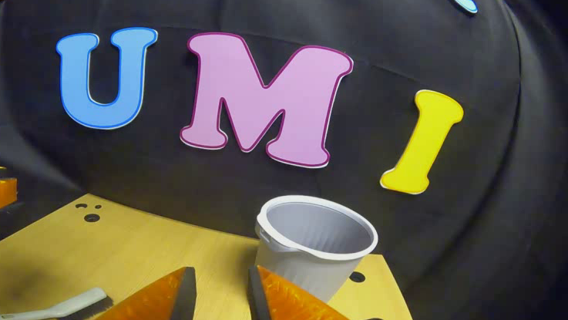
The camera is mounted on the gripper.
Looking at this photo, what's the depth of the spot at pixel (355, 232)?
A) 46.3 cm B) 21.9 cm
A
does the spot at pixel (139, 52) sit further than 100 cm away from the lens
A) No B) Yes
A
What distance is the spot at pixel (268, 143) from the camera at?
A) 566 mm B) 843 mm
A
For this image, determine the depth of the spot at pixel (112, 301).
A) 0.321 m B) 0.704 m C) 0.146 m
A
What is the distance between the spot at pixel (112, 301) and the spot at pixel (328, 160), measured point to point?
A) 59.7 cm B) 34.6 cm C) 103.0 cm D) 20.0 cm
A
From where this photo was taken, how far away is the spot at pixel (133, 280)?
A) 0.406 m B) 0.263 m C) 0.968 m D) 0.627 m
A
